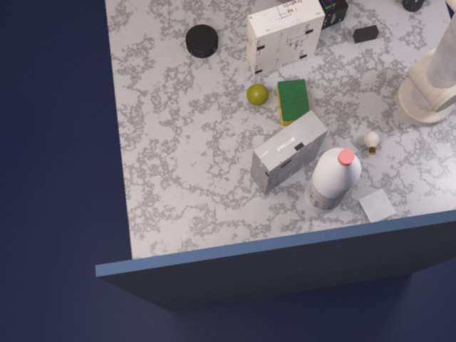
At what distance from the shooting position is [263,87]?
1.41 m

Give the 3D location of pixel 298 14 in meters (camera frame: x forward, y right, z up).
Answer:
(1.301, 0.162, 0.358)

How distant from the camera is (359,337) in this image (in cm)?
210.3

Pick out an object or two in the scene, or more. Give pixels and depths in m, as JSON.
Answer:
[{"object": "sponge", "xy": [292, 100], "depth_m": 1.412}, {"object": "block", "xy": [365, 33], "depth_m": 1.471}]

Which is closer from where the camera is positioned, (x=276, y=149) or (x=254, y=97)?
(x=276, y=149)

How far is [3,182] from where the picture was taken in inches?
90.15

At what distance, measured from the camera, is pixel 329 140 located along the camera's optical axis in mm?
1424

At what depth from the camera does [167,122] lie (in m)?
1.44

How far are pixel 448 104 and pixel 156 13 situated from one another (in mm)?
785

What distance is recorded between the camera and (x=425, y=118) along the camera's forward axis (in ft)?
4.59

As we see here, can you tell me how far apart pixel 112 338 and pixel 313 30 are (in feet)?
4.51

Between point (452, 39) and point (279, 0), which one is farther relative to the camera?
point (279, 0)

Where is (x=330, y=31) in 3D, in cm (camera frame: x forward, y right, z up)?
(151.2, 27.2, 37.1)

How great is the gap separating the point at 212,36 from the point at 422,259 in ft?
2.87

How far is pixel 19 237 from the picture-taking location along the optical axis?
2.23m

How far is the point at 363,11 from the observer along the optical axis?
152.9 cm

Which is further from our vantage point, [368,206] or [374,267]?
[374,267]

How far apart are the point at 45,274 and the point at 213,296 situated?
0.79 meters
